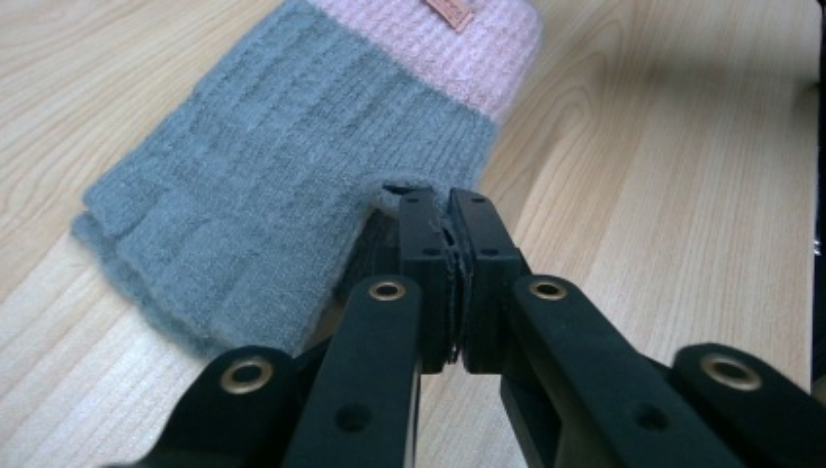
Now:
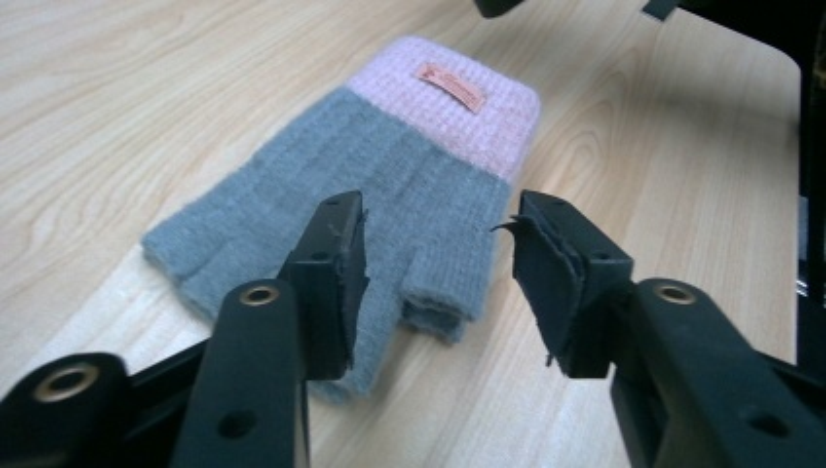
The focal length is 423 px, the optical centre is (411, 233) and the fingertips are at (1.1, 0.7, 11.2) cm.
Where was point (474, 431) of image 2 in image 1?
[440, 426]
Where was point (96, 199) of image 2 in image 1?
[24, 185]
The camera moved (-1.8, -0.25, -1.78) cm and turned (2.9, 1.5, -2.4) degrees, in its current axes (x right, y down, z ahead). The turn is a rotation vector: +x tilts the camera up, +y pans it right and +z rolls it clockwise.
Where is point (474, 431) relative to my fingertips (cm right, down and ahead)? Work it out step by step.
Same point in image 1: (440, 426)
Lens distortion: small
Without the rotation = (440, 426) rotated by (-2.9, -1.5, 2.4) degrees = (421, 453)
Disparity in x = 421 − 474 = -53 px
Pixels from centre = 421 − 411 = 10 px
Depth = (focal length × move right − pixels from centre × move ahead) / disparity = (423 × (-1.8) − 10 × (-1.78)) / (-53) = (-761.4 − (-17.8)) / (-53) = -743.6 / (-53) = 14.0 cm
Right of the camera = (x − centre x) × depth / focal length = (474 − 411) × 14.0 / 423 = 2.1 cm
Down from the camera = (y − centre y) × depth / focal length = (431 − 233) × 14.0 / 423 = 6.6 cm
From the fingertips = (right, down, depth) − fingertips = (2.1, 6.6, 14.0) − (1.1, 0.7, 11.2) = (1.0, 5.9, 2.8) cm
Between the fingers? no
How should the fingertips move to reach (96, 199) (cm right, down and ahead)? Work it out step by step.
Same point in image 1: (24, 185)
Lens distortion: small
Without the rotation = (24, 185) rotated by (-2.9, -1.5, 2.4) degrees = (7, 189)
Disparity in x = 7 − 96 = -89 px
Pixels from centre = 7 − 411 = -404 px
Depth = (focal length × move right − pixels from centre × move ahead) / disparity = (423 × (-1.8) − (-404) × (-1.78)) / (-89) = (-761.4 − 719.12) / (-89) = -1480.52 / (-89) = 16.6 cm
Right of the camera = (x − centre x) × depth / focal length = (96 − 411) × 16.6 / 423 = -12.4 cm
Down from the camera = (y − centre y) × depth / focal length = (199 − 233) × 16.6 / 423 = -1.3 cm
From the fingertips = (right, down, depth) − fingertips = (-12.4, -1.3, 16.6) − (1.1, 0.7, 11.2) = (-13.5, -2.0, 5.4) cm
Between the fingers? no
